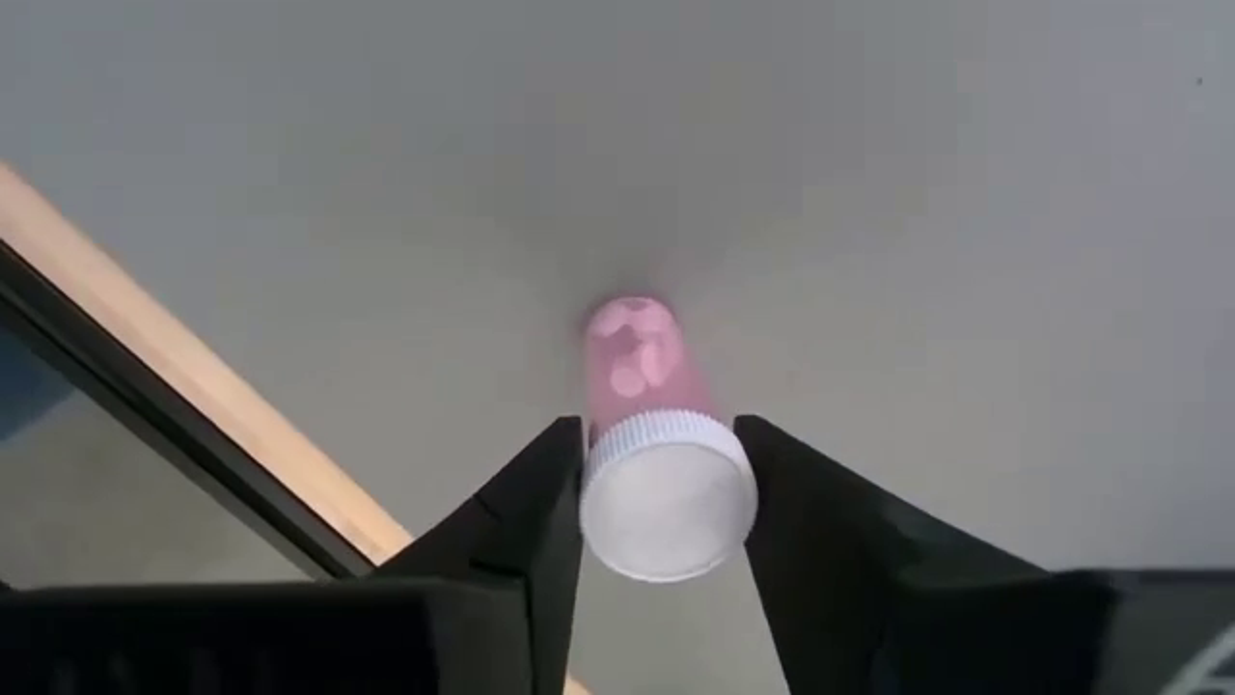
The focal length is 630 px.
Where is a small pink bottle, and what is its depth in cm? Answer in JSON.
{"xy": [670, 495], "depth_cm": 8.6}
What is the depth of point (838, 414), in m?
0.152
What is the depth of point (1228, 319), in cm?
13.5
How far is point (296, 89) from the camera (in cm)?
12.6
